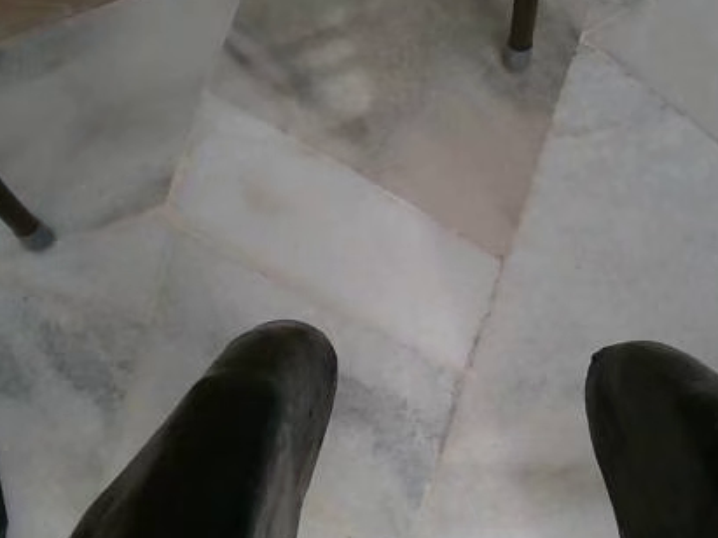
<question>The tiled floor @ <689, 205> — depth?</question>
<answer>0.685 metres</answer>
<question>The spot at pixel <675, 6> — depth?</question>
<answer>0.700 metres</answer>
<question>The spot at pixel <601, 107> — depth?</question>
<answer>0.688 metres</answer>
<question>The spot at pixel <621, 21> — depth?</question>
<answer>0.696 metres</answer>
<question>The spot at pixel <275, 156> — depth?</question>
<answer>0.666 metres</answer>
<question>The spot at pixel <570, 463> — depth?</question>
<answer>0.654 metres</answer>
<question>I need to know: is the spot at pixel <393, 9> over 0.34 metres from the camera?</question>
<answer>yes</answer>
